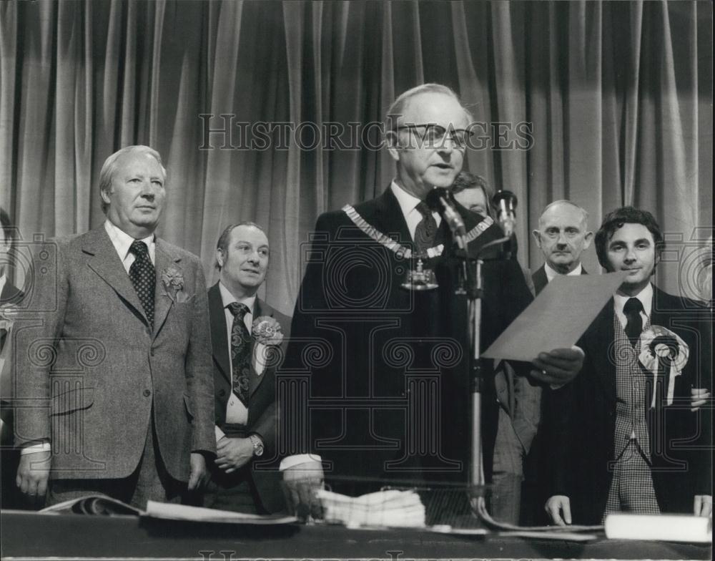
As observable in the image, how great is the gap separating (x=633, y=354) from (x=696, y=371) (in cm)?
23

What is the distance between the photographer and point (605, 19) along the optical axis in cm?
351

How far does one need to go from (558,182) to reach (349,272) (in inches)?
32.3

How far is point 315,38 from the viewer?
343cm

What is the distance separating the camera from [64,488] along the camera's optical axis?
10.3 ft

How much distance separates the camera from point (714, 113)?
3.48 metres

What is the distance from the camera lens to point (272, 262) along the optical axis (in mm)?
3330

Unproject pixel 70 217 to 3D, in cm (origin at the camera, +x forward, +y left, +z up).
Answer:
(330, 99, 22)

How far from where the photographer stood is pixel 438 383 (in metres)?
3.28

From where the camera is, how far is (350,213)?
132 inches

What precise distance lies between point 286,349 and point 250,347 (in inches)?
4.9

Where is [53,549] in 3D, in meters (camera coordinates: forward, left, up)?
(2.33, 0.74, -0.66)

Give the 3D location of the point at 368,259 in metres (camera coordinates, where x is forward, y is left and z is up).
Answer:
(3.31, -0.04, 0.07)

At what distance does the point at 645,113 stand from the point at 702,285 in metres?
0.66

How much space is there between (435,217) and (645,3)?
1156mm

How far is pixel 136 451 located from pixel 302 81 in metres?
1.41

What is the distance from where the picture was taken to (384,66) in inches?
134

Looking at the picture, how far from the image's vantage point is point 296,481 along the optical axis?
2.60 metres
